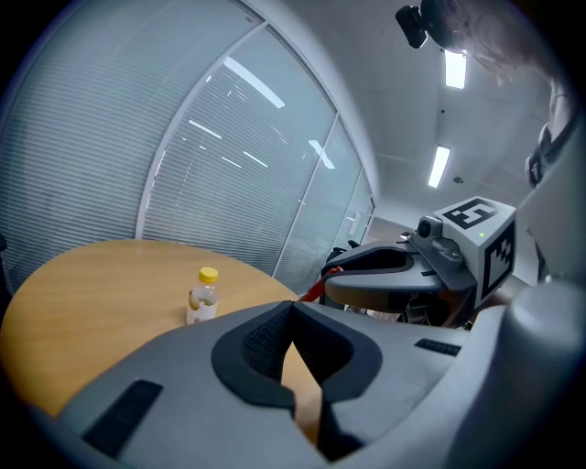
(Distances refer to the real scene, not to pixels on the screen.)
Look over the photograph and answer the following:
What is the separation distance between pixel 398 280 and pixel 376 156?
3339 mm

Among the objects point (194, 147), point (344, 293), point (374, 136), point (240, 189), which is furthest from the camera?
point (374, 136)

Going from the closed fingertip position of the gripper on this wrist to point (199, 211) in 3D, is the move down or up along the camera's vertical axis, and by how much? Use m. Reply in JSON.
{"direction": "up", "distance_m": 0.192}

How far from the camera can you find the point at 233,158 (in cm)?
74.2

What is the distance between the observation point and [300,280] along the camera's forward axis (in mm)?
1848

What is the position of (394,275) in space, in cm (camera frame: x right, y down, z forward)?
(8.3, 3.3, 9.6)

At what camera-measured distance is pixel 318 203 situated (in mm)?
1511

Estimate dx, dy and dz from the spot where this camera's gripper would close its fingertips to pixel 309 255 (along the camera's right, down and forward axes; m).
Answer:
(0.213, 0.214, 1.675)

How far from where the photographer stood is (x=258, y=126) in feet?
2.493

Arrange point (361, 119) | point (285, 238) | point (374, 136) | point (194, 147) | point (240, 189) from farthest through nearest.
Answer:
point (374, 136), point (361, 119), point (285, 238), point (240, 189), point (194, 147)

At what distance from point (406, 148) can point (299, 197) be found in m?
2.946

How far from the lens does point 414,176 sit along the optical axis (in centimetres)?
283.8

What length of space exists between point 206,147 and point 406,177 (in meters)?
4.488

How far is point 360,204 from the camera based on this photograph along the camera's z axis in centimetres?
255.2

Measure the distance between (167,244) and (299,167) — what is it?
1126 mm

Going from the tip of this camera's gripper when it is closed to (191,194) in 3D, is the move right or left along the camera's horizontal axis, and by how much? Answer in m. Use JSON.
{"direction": "left", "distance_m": 0.571}

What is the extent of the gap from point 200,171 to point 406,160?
3.867 meters

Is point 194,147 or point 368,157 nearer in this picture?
point 194,147

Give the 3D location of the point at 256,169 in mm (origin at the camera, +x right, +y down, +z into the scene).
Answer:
(-248, -444, 880)

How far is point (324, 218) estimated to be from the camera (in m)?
1.718

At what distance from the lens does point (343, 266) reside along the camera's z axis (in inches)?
5.63

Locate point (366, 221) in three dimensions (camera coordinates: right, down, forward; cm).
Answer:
(192.3, -35.3, 335.0)

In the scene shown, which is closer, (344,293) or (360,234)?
(344,293)

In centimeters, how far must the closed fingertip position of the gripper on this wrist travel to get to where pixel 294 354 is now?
36.1

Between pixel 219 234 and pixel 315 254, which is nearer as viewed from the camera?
pixel 219 234

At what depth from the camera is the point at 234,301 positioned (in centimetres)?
45.6

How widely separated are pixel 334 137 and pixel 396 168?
2824 millimetres
